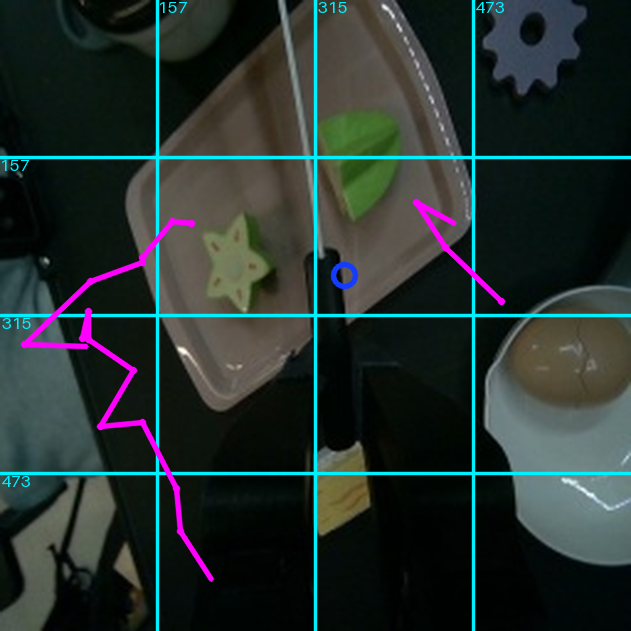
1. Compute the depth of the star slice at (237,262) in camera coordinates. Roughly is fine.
It's 243 mm away.
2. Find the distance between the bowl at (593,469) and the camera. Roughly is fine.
Maybe 227 mm.
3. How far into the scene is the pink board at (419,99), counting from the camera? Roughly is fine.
That's 233 mm.
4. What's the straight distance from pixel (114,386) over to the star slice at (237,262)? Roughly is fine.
149 mm or so.
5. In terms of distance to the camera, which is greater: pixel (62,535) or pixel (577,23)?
Pixel (62,535) is farther.
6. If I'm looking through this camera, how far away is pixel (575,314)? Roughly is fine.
It's 201 mm away.
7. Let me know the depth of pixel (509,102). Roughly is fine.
The camera is 229 mm from pixel (509,102).
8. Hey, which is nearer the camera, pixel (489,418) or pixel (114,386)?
Looks like pixel (489,418).
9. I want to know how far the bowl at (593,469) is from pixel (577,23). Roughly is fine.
I get 191 mm.
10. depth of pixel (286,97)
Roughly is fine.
It's 261 mm away.
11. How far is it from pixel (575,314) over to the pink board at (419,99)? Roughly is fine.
About 126 mm apart.
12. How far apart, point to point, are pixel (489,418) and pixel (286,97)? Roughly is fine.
199 mm
